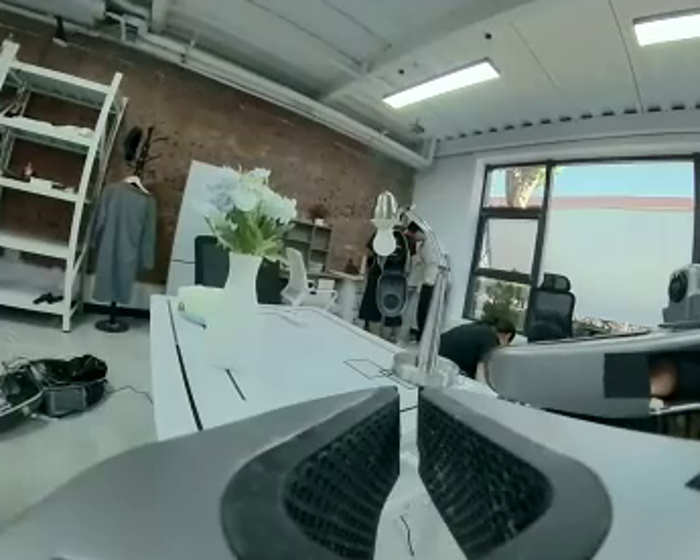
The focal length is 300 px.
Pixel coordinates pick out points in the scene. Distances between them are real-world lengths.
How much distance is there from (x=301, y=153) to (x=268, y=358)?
332.9cm

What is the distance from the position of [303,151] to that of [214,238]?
2356 mm

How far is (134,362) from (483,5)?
134.28 inches

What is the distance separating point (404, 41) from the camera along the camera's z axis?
81.11 inches

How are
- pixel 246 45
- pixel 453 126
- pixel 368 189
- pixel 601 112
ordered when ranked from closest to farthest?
pixel 601 112, pixel 246 45, pixel 453 126, pixel 368 189

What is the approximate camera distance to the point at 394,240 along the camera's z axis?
24.38 inches

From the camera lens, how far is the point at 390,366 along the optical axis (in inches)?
27.73

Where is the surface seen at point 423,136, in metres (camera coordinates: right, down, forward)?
(1.020, -2.067, 4.022)

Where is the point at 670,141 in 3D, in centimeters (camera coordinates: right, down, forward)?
(295.6, -121.9, 172.3)

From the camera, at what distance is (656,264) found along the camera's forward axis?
6.851ft

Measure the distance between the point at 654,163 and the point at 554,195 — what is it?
1.17 meters

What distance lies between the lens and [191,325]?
72.1cm

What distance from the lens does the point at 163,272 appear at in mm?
2927

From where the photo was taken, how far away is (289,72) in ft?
9.88

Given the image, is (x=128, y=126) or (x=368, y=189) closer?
(x=128, y=126)

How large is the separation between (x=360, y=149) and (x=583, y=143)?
9.124 feet

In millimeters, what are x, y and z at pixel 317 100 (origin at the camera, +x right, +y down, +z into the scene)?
(-442, -2092, 3259)

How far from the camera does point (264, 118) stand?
3.17 meters

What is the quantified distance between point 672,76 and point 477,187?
8.451 ft

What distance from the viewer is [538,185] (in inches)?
121.29

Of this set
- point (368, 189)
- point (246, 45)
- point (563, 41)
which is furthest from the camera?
point (368, 189)

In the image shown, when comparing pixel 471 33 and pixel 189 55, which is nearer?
pixel 471 33
